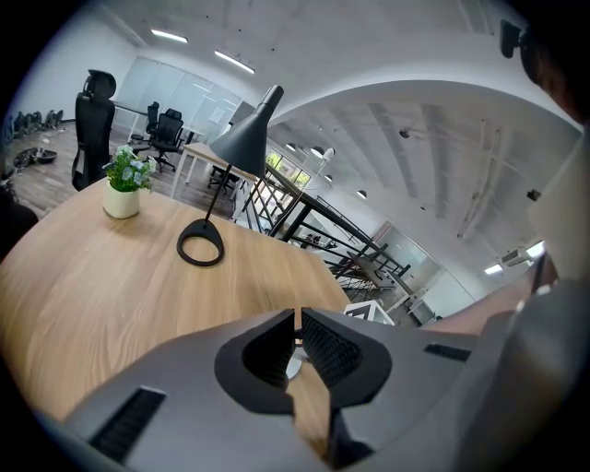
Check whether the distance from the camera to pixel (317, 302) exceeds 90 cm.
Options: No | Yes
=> No
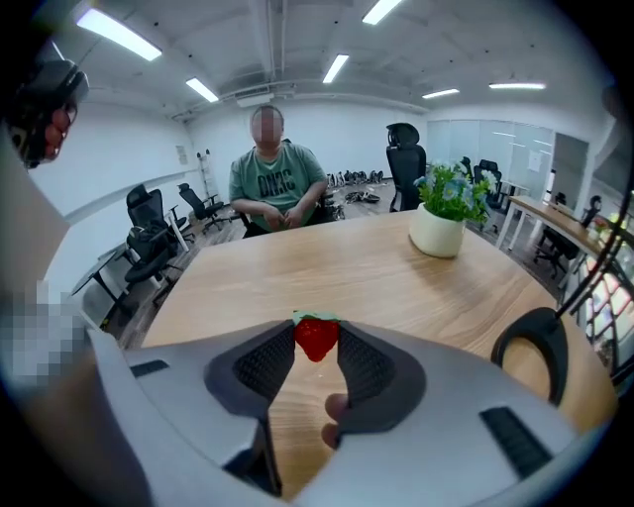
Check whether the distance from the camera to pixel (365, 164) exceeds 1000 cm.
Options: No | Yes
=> No
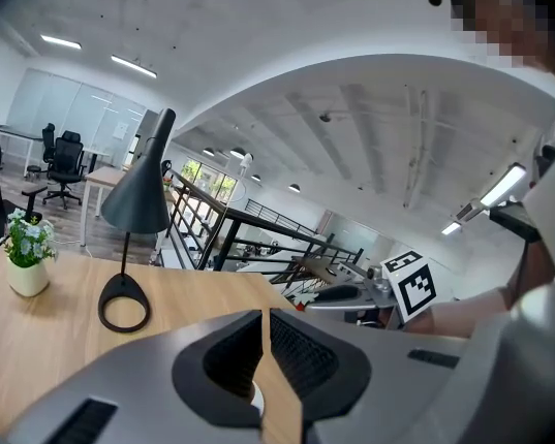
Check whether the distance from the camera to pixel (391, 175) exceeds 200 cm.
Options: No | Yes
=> Yes
